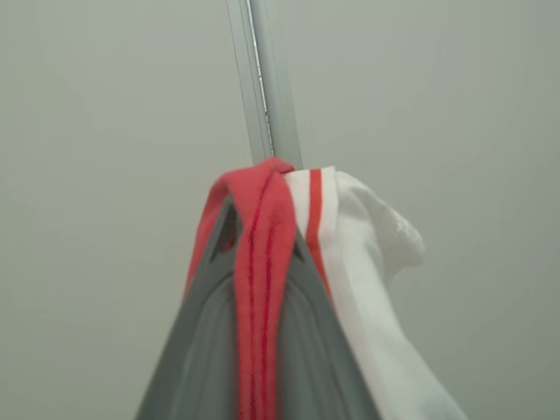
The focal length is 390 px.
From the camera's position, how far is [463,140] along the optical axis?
1.941 ft

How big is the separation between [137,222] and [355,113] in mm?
330

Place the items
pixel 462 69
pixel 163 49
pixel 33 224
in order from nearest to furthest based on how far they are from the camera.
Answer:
pixel 33 224
pixel 163 49
pixel 462 69

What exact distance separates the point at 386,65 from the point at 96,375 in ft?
1.81

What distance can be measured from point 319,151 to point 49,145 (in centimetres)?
34.0

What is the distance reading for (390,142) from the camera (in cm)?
56.9

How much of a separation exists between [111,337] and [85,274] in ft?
0.26

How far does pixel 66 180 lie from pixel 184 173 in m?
0.14

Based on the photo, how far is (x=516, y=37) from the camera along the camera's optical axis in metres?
0.60

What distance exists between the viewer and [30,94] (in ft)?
1.43

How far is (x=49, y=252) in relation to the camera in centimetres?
44.4

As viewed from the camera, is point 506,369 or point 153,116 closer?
point 153,116

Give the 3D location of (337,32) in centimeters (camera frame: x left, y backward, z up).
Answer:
(-8.1, -53.0, 24.8)

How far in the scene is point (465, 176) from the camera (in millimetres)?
595

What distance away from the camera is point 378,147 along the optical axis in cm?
56.8

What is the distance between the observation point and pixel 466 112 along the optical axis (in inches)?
23.22

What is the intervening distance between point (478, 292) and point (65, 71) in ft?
2.12

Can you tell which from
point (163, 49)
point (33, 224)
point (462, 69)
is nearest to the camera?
point (33, 224)

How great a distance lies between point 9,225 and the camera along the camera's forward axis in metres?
0.43

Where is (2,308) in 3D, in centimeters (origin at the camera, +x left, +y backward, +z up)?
(30.8, -42.9, -11.0)

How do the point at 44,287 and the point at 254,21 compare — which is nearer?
the point at 44,287

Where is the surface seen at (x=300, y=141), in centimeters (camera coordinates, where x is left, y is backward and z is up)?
(-2.9, -53.8, 9.4)

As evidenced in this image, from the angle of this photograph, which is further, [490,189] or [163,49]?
[490,189]
